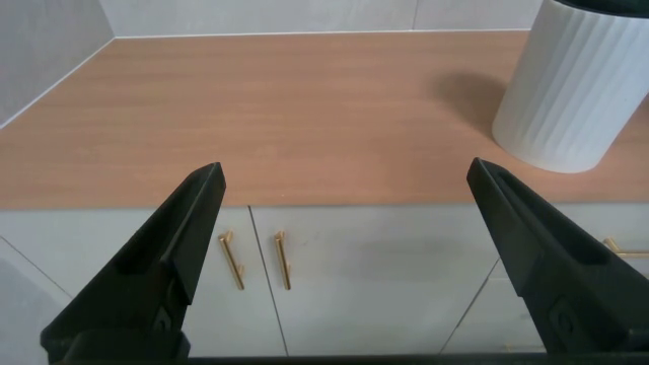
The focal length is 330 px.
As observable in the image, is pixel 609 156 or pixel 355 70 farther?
pixel 355 70

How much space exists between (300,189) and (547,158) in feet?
1.078

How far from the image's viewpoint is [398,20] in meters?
0.823

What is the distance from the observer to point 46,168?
1.522 ft

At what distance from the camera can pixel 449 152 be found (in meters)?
0.474

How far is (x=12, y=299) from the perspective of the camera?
0.566m

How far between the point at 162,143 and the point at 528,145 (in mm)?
525

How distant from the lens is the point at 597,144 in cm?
40.7

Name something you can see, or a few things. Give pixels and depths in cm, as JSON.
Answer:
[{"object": "cabinet doors", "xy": [366, 274], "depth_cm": 58.2}, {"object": "holder", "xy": [573, 91], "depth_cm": 37.2}]

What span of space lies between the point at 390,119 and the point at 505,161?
182 mm

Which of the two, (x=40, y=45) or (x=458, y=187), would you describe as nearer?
(x=458, y=187)

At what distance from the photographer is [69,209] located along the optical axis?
417 mm

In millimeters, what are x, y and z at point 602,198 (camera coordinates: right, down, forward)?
(359, 14, 415)

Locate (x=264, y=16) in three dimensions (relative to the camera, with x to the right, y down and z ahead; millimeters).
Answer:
(-146, -426, 815)

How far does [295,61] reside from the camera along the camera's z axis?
71.0cm

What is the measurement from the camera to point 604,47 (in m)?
0.334

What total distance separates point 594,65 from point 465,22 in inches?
22.04

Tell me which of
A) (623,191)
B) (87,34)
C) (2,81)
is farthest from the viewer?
(87,34)
